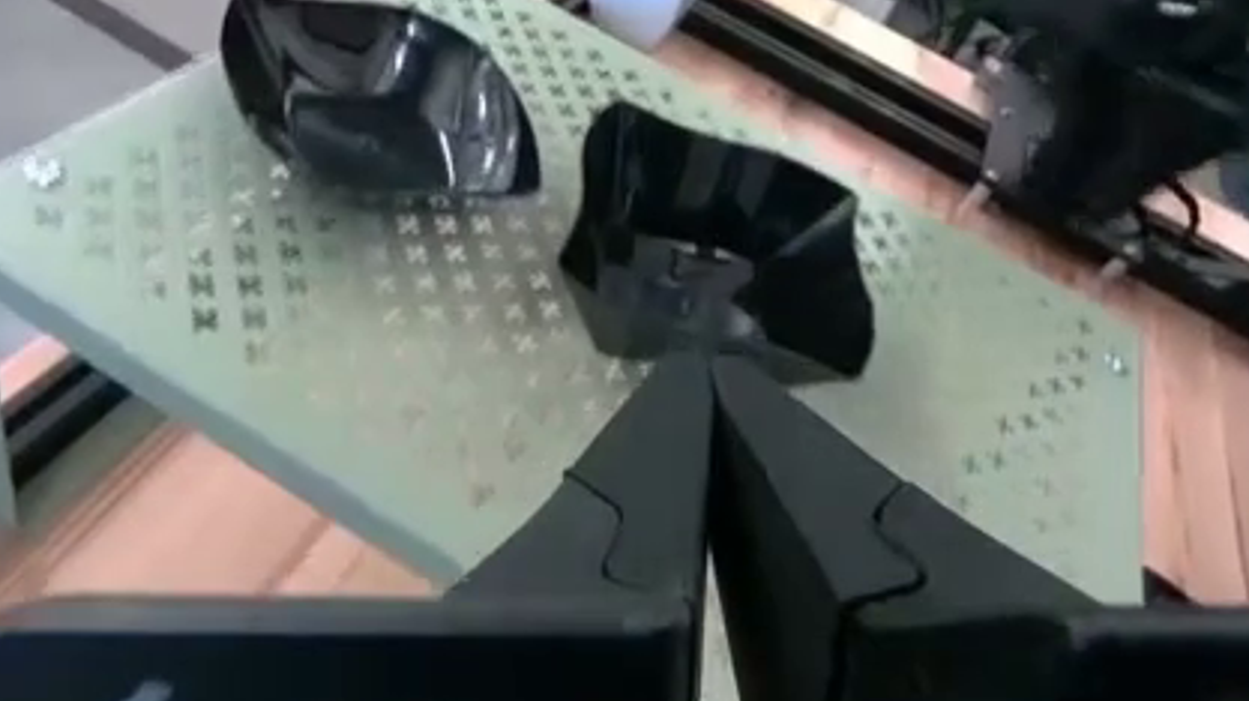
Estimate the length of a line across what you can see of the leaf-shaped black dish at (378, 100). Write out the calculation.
Actual span ≈ 8.3 cm
Opposite edges: (229, 83), (524, 111)
Apparent span = √((524 − 229)² + (111 − 83)²) = 296 px
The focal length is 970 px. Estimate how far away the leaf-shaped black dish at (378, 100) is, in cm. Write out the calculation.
Depth = focal length × actual span ÷ apparent span = 970 × 8.3 ÷ 296 = 27.2 cm
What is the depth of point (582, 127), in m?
0.344
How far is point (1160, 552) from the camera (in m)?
0.516
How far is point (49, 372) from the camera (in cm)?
36.1
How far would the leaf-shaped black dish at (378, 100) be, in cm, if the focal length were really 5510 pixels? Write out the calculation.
Depth = focal length × actual span ÷ apparent span = 5510 × 8.3 ÷ 296 = 154.5 cm
